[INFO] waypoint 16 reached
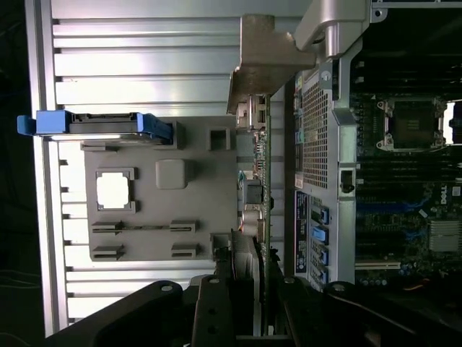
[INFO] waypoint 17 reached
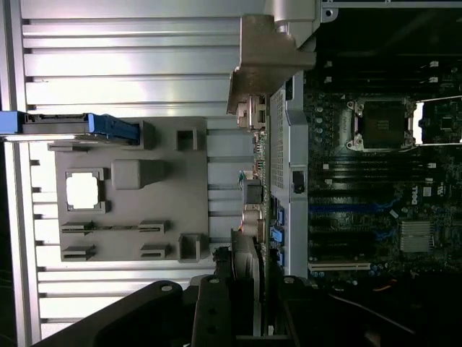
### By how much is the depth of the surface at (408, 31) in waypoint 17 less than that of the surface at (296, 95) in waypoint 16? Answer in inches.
3.0 inches

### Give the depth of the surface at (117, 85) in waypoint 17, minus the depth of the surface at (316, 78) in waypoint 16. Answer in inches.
4.1 inches

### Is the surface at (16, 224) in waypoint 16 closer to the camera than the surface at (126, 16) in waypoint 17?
no

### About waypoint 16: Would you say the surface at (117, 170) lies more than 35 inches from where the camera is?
no

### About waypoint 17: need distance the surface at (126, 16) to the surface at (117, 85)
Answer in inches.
3.8 inches

